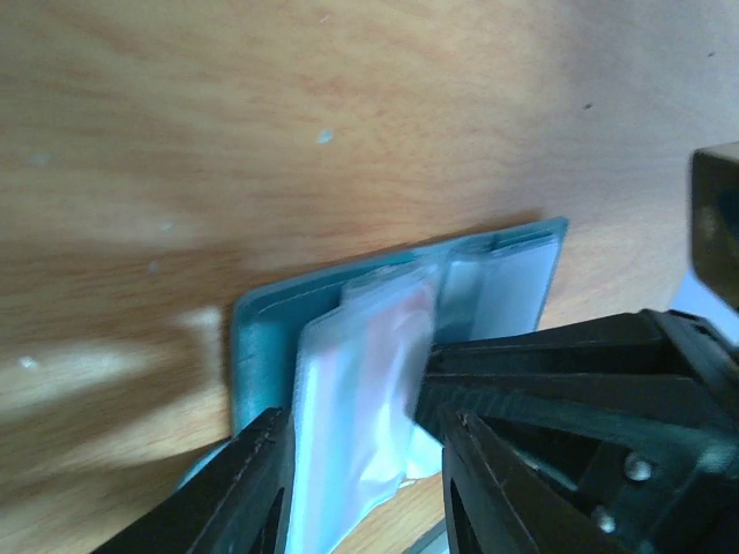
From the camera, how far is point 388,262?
5.0 inches

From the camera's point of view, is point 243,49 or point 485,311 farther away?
point 485,311

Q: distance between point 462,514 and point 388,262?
2.6 inches

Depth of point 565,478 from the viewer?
5.5 inches

